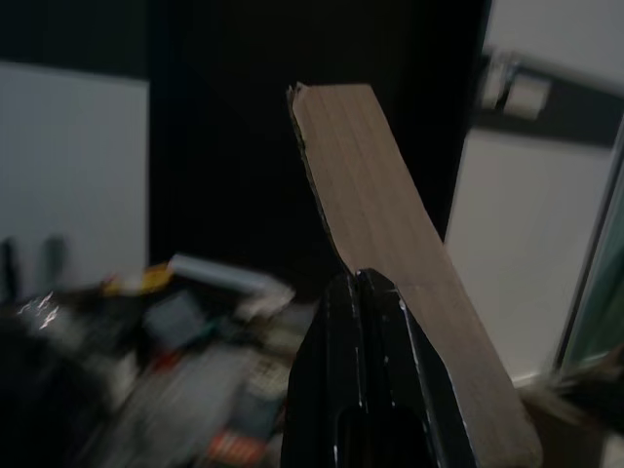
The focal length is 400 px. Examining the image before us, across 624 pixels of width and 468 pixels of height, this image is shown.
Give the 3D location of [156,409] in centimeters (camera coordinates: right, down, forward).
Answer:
(-13.8, 15.1, 33.5)

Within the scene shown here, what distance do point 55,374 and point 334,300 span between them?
0.299 meters

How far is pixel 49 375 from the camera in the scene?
11.44 inches

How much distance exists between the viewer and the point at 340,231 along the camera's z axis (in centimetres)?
13.3

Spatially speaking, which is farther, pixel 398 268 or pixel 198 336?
pixel 198 336

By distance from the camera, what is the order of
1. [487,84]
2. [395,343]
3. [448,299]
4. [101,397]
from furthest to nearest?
[487,84] → [101,397] → [448,299] → [395,343]

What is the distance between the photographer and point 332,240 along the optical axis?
142 millimetres

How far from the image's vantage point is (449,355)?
0.114m

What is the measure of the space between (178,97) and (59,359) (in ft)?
2.144

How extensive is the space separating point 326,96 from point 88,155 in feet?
2.523

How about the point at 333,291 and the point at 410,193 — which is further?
the point at 410,193

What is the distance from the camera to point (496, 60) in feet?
3.894

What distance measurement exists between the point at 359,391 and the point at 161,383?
0.333 m

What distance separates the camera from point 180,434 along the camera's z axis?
32.6 cm

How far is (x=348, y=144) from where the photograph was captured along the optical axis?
6.09 inches

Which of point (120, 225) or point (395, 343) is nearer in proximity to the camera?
point (395, 343)

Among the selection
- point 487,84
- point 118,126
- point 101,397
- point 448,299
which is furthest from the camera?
point 487,84

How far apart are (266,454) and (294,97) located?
0.279 m

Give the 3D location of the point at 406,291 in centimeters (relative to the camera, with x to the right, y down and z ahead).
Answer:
(2.8, 1.9, 12.7)

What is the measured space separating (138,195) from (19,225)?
0.222m

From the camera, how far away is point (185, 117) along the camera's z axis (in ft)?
2.738

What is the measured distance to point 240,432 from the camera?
324 millimetres

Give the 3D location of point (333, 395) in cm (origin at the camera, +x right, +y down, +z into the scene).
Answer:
(0.3, 2.8, 6.8)
